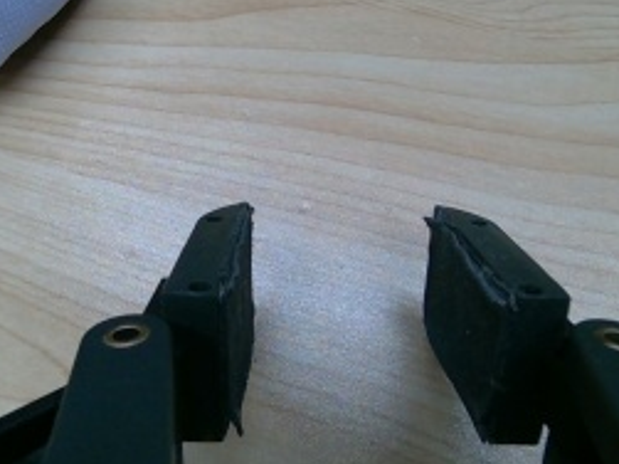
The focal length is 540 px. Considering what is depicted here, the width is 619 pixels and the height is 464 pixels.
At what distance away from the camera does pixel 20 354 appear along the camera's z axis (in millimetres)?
110

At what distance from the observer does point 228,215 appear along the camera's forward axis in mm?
94

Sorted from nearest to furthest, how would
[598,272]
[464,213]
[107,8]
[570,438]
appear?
[570,438]
[464,213]
[598,272]
[107,8]

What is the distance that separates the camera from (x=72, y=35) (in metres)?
0.162

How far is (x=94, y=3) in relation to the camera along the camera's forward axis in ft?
0.556

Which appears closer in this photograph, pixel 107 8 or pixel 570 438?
pixel 570 438

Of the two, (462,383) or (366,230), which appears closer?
(462,383)

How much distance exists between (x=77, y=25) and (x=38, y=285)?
0.090 metres

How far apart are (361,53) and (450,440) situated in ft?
0.355

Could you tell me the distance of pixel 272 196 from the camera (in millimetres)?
131

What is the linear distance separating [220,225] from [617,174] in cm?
10.3

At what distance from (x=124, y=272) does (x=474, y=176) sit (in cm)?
8.7

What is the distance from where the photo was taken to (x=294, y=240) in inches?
4.90

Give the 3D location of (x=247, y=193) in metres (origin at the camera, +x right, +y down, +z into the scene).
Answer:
(-0.015, -0.009, 0.131)

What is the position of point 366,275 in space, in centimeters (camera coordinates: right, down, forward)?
(1.3, 1.0, 12.0)

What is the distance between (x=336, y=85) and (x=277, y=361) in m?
0.080

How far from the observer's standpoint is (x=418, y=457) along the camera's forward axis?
10.0cm

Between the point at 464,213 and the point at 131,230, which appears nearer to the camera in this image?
the point at 464,213

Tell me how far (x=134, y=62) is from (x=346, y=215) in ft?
0.263

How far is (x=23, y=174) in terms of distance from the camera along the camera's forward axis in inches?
5.28

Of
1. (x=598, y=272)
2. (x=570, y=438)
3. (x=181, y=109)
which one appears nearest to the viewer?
(x=570, y=438)

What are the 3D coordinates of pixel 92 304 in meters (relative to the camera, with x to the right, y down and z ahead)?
(-0.047, 0.016, 0.116)

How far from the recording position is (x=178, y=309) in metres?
0.070
